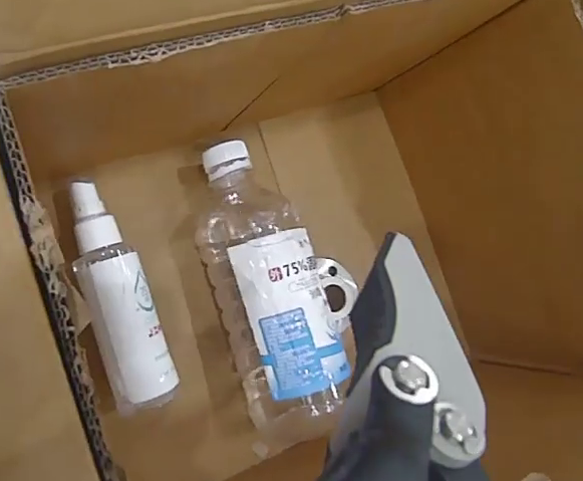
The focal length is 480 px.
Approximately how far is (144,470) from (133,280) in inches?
4.83

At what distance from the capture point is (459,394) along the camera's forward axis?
0.098m

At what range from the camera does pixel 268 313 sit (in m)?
0.283

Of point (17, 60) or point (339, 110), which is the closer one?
point (17, 60)

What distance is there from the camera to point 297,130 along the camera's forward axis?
0.377 metres

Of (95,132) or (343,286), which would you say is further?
(343,286)

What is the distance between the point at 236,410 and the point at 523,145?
0.244 m

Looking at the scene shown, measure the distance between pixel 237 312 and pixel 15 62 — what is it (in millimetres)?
198

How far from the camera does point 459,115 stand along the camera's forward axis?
36.5cm

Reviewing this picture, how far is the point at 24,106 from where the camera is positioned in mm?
158

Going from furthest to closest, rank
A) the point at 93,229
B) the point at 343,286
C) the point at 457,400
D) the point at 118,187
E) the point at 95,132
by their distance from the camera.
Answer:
the point at 343,286 > the point at 118,187 > the point at 93,229 > the point at 95,132 > the point at 457,400

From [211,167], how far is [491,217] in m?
0.195

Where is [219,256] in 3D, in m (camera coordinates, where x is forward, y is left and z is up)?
(0.300, 0.043, -0.010)

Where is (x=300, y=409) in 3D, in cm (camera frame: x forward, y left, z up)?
(29.7, -0.5, -9.8)

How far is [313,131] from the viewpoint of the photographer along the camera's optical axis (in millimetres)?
383

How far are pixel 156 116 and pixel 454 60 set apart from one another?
0.215m

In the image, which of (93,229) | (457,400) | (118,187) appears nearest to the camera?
(457,400)

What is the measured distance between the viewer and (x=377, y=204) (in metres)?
0.403

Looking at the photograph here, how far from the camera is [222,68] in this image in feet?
0.700

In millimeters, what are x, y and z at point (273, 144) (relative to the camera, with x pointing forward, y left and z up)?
(365, 13, 71)

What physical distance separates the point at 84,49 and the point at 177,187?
0.173 metres

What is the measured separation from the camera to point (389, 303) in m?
0.109

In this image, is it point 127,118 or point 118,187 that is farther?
point 118,187
